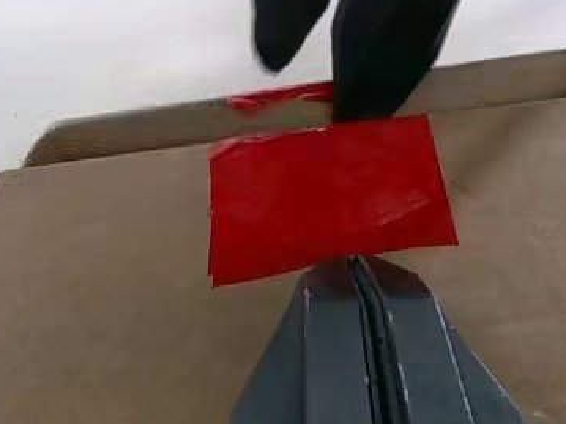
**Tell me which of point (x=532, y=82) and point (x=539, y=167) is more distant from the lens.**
Point (x=532, y=82).

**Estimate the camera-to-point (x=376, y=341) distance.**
6.9 centimetres.

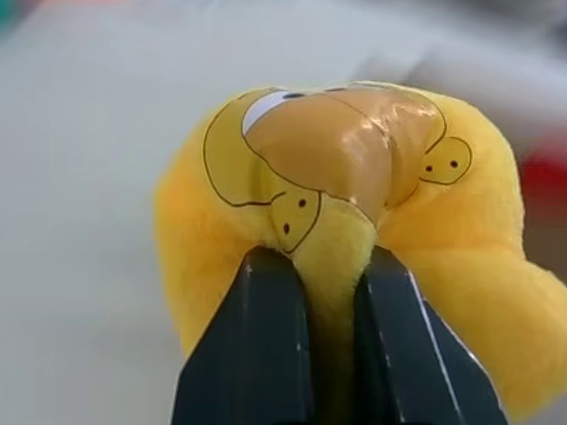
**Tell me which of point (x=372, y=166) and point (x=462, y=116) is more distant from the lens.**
Point (x=462, y=116).

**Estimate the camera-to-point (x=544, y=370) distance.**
9.9 centimetres.

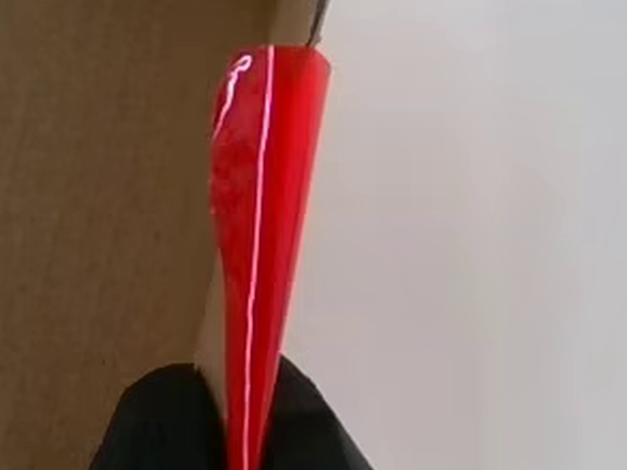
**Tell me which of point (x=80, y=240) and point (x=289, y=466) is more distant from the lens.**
Point (x=80, y=240).

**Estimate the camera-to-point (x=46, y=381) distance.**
14.2 centimetres.

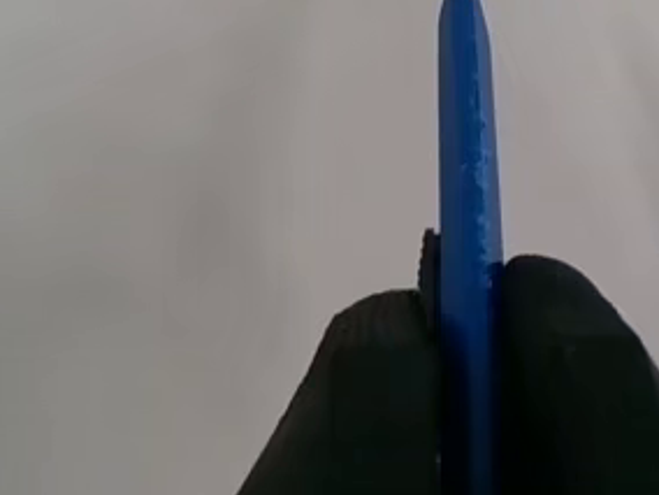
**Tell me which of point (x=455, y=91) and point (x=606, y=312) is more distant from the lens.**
Point (x=455, y=91).

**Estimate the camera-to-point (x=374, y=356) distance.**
7.4 centimetres.

